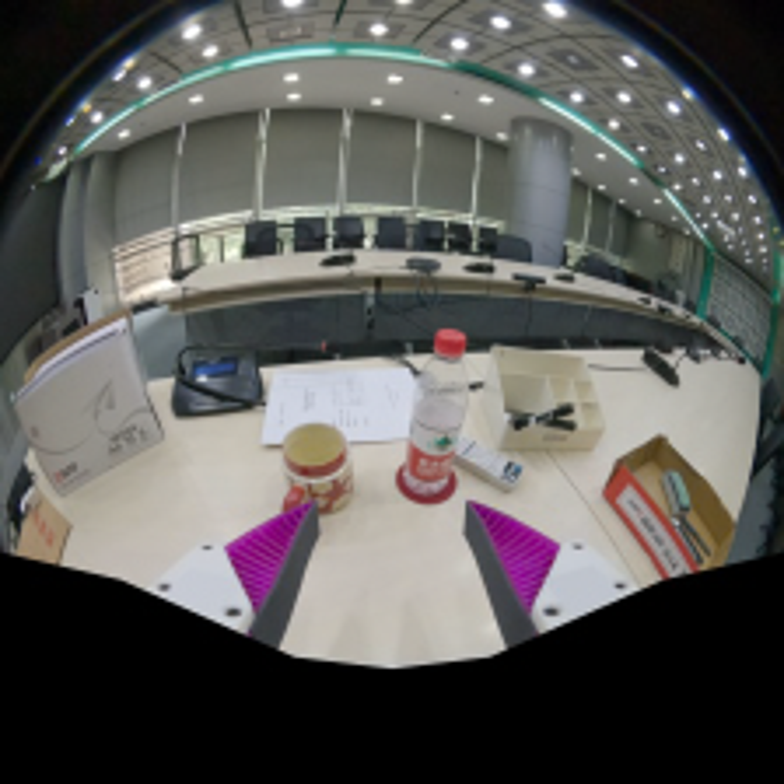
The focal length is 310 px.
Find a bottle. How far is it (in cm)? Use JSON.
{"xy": [442, 386], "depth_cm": 31.6}
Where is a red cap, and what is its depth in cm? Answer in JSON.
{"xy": [446, 341], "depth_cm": 29.9}
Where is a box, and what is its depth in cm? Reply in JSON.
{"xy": [519, 379], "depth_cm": 52.5}
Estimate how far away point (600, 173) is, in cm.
382.5
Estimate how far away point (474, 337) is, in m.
2.100
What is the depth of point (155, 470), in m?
0.378
